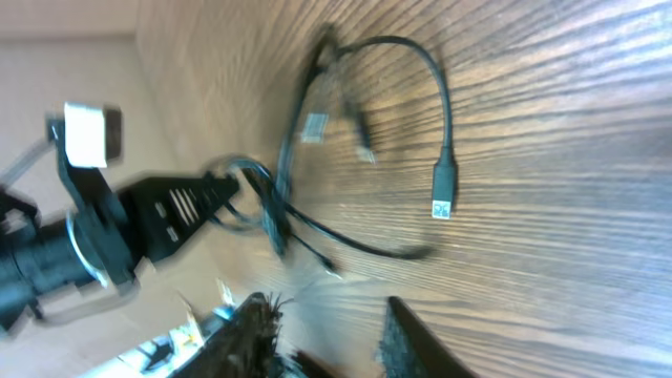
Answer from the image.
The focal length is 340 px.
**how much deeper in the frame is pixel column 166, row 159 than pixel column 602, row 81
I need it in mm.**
757

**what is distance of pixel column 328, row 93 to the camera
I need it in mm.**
303

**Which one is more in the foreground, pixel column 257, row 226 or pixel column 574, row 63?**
pixel column 574, row 63

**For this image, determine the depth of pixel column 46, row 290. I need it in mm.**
242

